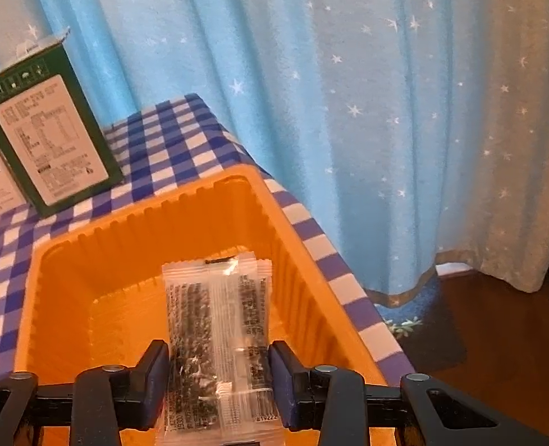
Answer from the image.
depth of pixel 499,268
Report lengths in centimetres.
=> I'd estimate 115.1 centimetres.
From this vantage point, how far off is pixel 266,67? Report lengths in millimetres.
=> The depth is 783 millimetres.
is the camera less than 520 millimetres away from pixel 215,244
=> Yes
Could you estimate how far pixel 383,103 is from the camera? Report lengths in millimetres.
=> Depth: 796 millimetres.
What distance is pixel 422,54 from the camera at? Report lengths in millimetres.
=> Looks like 757 millimetres.
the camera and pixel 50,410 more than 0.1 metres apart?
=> No
